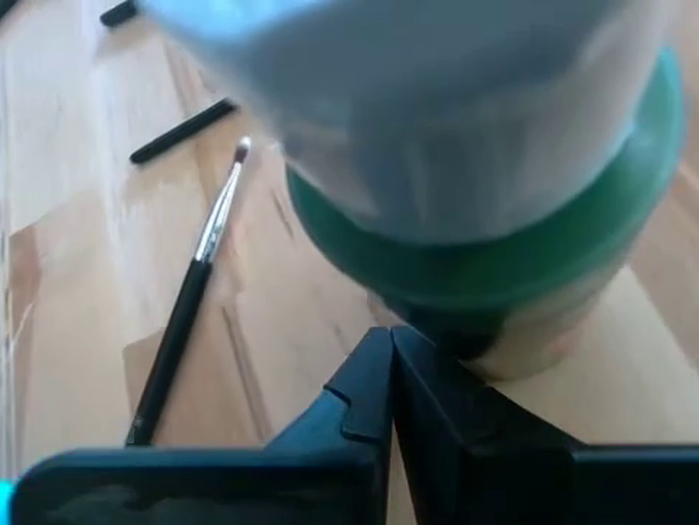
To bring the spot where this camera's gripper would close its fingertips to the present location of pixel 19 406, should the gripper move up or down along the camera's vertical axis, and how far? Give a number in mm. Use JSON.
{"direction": "down", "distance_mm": 24}

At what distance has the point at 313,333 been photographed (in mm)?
120

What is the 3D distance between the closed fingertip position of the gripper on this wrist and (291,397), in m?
0.03

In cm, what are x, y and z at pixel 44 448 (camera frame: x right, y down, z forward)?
(-8.5, 5.2, 13.1)

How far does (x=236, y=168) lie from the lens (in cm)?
14.3

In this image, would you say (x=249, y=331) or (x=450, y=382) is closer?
(x=450, y=382)

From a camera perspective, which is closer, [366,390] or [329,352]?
[366,390]

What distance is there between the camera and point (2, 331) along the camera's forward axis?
150 millimetres

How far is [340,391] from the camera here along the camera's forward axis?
0.07 meters

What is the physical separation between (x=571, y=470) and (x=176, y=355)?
0.11m

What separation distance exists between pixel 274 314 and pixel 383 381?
2.13 inches

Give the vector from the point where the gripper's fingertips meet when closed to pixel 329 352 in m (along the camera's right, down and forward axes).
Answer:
(-0.016, 0.004, 0.008)

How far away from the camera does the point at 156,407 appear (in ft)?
0.40

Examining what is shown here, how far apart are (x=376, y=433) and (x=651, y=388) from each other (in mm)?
68

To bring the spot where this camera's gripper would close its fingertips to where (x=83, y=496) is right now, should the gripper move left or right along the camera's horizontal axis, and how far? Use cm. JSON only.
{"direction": "left", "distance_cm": 3.1}

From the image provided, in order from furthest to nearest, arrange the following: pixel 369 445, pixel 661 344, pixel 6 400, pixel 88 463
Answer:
pixel 6 400
pixel 661 344
pixel 369 445
pixel 88 463

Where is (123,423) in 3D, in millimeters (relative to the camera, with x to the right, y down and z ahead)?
(-60, 43, 125)

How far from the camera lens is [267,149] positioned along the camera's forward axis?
0.14 m

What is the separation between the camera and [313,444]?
0.06m

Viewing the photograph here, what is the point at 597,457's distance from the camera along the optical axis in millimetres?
35

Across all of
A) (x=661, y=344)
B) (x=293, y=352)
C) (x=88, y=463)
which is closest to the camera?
(x=88, y=463)

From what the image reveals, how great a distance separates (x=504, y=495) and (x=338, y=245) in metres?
0.03

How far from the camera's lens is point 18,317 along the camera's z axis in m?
0.15

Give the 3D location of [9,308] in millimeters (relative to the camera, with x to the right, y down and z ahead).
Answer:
(-110, 15, 153)

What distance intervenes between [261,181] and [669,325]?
0.11 metres

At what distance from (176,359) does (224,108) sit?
79 millimetres
